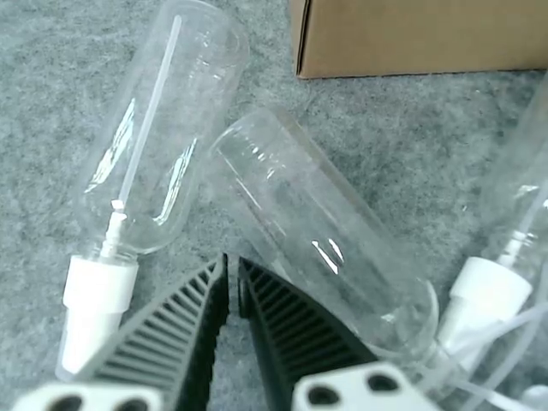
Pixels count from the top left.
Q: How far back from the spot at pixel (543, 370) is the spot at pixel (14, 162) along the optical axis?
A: Approximately 3.6 cm
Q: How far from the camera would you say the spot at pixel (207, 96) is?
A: Approximately 19.3 cm
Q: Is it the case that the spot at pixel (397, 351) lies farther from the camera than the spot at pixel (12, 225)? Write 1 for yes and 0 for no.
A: 0
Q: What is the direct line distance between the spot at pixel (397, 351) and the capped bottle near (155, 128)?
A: Approximately 14.6 cm
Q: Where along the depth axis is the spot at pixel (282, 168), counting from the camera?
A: Approximately 17.9 cm
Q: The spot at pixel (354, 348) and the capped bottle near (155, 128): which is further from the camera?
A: The capped bottle near (155, 128)
